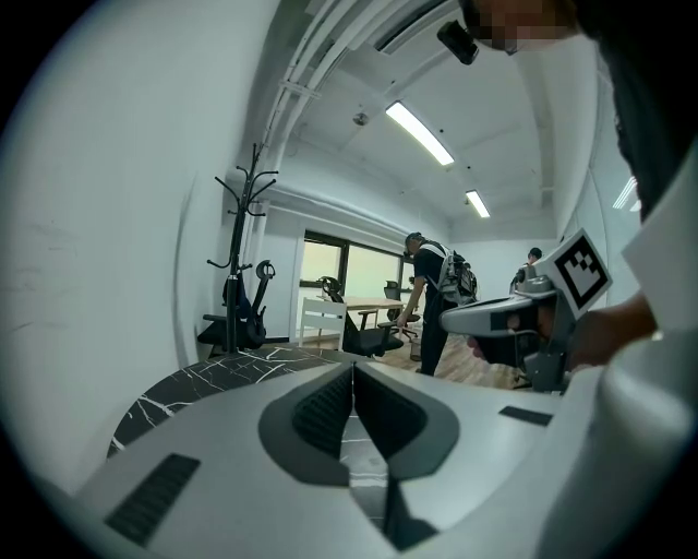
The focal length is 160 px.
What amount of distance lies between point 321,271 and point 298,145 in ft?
6.986

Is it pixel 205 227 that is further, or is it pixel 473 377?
pixel 473 377

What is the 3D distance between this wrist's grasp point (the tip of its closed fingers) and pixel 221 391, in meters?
0.446

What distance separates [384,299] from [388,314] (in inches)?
20.44

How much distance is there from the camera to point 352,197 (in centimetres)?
267.8

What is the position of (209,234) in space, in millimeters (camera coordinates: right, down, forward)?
(-1335, -438, 1288)

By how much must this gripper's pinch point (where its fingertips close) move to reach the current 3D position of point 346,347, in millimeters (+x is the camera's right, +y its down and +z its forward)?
(-25, 599, 1389)

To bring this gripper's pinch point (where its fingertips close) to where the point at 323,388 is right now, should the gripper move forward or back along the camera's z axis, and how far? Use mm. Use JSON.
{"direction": "back", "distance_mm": 37}

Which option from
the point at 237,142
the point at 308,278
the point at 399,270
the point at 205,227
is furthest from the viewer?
the point at 399,270

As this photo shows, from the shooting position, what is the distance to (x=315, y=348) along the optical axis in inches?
26.73

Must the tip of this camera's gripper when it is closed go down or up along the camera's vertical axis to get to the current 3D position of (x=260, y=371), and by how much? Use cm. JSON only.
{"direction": "down", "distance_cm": 23.7}

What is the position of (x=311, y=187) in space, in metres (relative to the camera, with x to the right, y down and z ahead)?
(-0.553, -1.393, 2.266)

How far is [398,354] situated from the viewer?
2.394m

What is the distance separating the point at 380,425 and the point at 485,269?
510.5cm

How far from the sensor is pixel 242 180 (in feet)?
4.995

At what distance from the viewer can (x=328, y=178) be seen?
2424 millimetres

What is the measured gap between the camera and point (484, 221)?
3.729m

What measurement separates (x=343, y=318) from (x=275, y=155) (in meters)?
2.149

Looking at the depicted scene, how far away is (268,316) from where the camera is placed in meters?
2.176

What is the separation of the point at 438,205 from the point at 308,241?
3.691 m

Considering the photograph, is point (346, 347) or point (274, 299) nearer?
point (346, 347)

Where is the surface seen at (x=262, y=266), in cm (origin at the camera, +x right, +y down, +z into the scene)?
(-78.1, -11.3, 139.9)

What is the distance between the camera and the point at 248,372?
41.9cm

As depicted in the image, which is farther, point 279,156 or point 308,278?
point 308,278

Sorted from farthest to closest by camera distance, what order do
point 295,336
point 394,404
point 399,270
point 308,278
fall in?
point 399,270 > point 308,278 > point 295,336 > point 394,404

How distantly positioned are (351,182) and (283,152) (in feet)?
4.260

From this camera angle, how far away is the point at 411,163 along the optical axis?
2.671 metres
